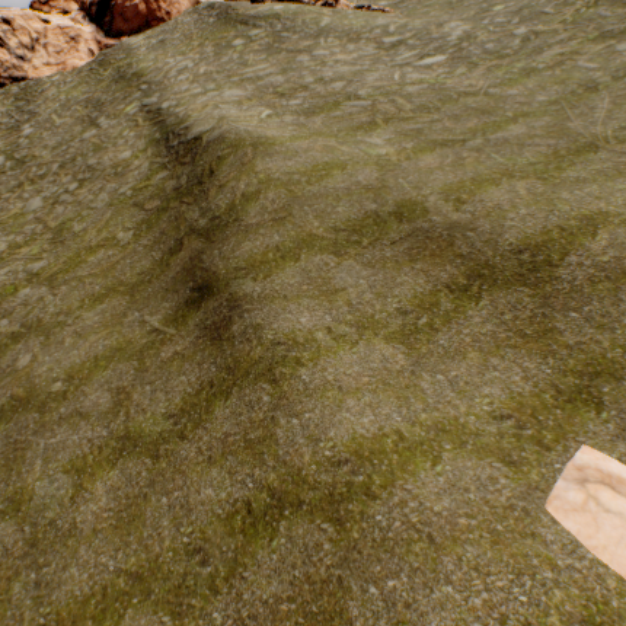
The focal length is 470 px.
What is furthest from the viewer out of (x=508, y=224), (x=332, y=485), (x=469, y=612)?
(x=508, y=224)

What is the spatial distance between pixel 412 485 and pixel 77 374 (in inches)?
369

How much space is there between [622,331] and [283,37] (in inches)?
1102

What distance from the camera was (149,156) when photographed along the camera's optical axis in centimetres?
2102

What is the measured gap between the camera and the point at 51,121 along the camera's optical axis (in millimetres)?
28496

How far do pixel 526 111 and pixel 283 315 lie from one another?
12.1 meters

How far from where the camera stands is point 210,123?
20204 mm

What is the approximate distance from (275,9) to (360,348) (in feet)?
106

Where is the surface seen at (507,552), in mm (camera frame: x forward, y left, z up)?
(7078, -2730, -3427)

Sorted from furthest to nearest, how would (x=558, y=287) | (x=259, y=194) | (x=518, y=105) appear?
(x=518, y=105) > (x=259, y=194) > (x=558, y=287)

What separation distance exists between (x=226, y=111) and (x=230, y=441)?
16657 millimetres

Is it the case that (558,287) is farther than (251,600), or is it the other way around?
(558,287)

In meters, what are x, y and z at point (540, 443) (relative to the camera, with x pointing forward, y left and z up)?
(8.47, -3.82, -2.21)

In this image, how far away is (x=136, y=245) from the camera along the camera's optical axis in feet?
54.0

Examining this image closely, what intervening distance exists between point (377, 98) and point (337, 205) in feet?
29.8

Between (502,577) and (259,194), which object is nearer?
(502,577)

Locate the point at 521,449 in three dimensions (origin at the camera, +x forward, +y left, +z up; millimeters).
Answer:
(8403, -3485, -2306)

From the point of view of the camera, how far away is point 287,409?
370 inches

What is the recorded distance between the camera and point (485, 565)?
6.95 m

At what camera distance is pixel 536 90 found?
1823 centimetres

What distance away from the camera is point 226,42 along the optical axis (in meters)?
30.5

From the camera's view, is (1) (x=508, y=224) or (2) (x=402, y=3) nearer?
(1) (x=508, y=224)

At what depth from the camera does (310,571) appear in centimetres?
728
